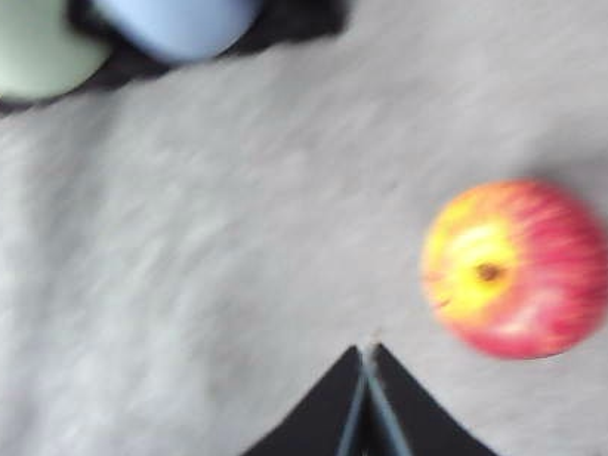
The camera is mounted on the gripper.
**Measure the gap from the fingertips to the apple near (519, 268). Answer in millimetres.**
126 millimetres.

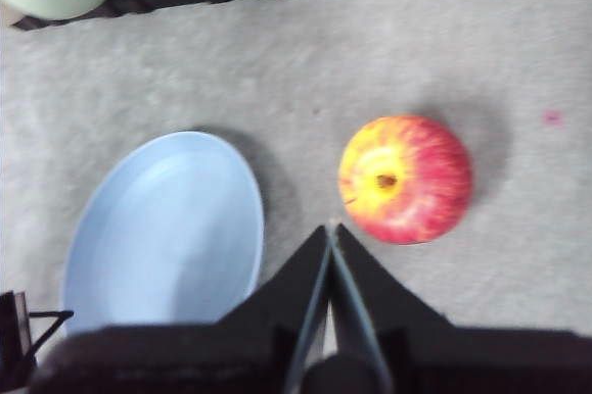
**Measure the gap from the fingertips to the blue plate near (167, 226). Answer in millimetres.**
311 millimetres.

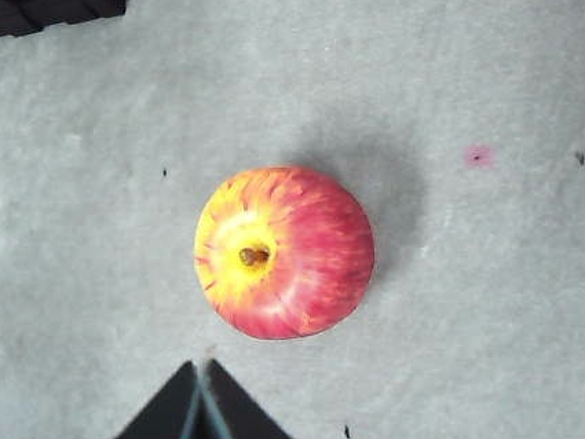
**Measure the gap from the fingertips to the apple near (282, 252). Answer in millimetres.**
111 millimetres.

